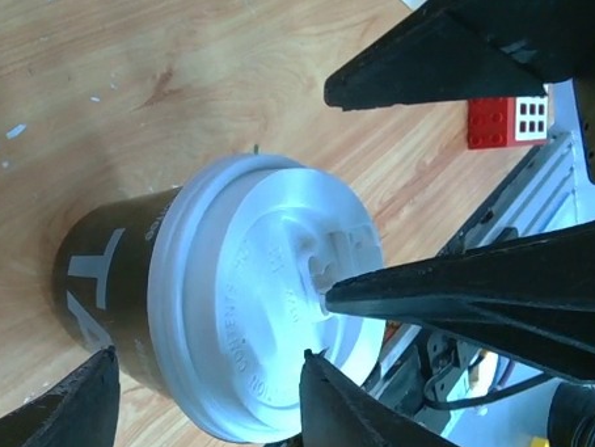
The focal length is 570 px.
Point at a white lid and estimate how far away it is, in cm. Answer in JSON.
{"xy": [268, 232], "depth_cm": 16.0}
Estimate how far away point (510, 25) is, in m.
0.153
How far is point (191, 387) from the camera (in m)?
0.151
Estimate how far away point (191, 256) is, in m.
0.149
